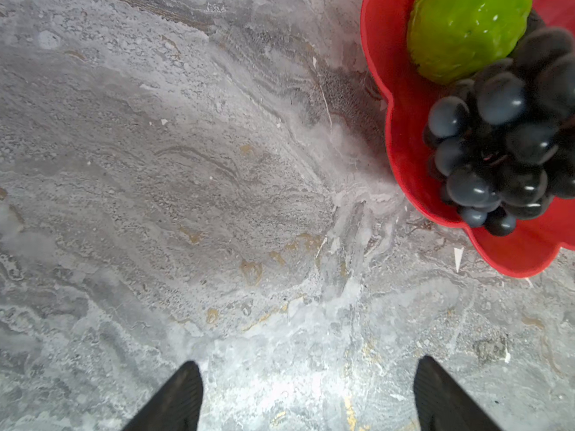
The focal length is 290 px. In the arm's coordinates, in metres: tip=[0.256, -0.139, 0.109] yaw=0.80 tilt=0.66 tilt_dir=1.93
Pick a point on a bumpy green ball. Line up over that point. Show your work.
Bumpy green ball: pixel (471, 8)
Spot straight below the gripper: (257, 312)
Offset right in the picture ≈ 0.114 m
Offset up in the picture ≈ 0.170 m
Picture right, in the arm's axes = (cos(yaw), sin(yaw)) = (cos(0.80), sin(0.80)) = (0.697, 0.717)
Picture up, in the arm's axes = (-sin(yaw), cos(yaw)) = (-0.717, 0.697)
Move = offset right · picture right + offset up · picture up = 0.114 · (0.697, 0.717) + 0.170 · (-0.717, 0.697) = (-0.042, 0.200) m
New position = tip + move = (0.256, -0.139) + (-0.042, 0.200) = (0.214, 0.061) m
Length of the move = √((-0.042)² + 0.200²) = 0.204 m
Lined up already (within 0.02 m)? 0.204 ≥ 0.02, so no
